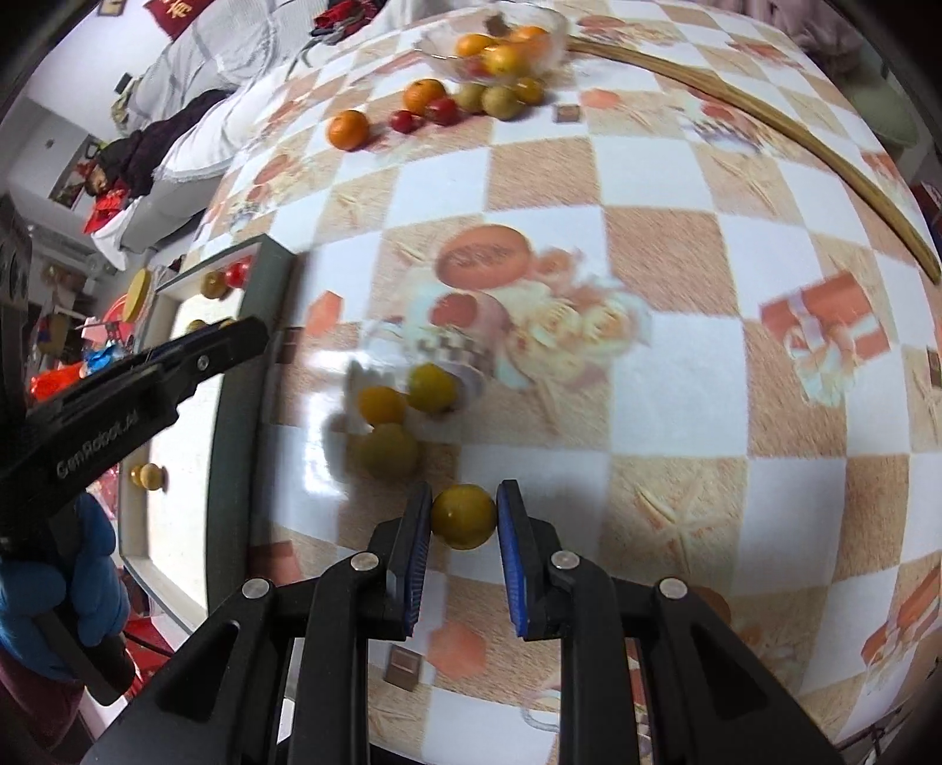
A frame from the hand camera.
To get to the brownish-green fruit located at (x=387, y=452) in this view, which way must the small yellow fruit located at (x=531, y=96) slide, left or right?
left
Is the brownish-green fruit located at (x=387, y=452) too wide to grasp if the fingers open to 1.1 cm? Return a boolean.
true
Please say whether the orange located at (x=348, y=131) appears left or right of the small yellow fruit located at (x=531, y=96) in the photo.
left
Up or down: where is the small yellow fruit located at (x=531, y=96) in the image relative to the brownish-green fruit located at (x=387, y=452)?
up
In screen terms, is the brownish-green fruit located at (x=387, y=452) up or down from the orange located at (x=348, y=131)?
down
